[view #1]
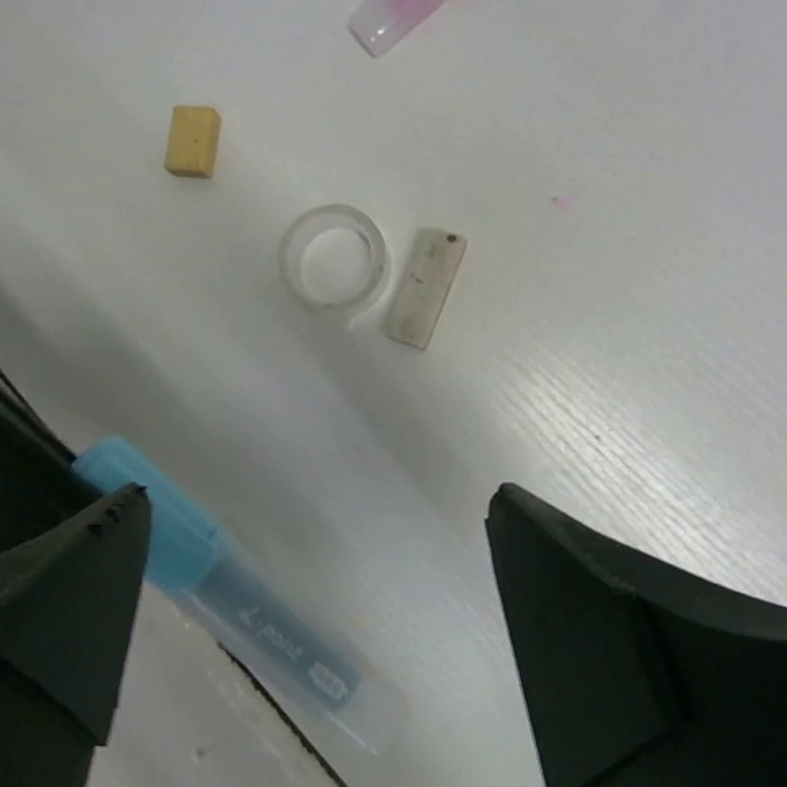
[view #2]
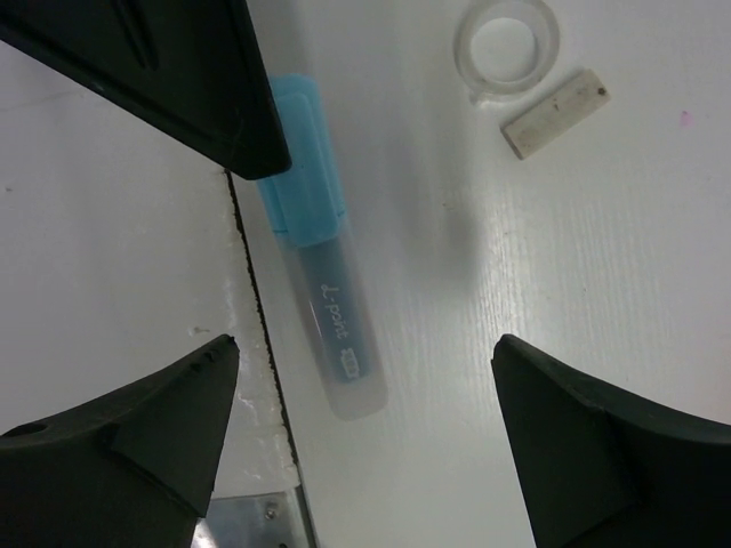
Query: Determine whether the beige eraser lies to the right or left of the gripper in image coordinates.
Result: right
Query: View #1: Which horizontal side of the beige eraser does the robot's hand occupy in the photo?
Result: right
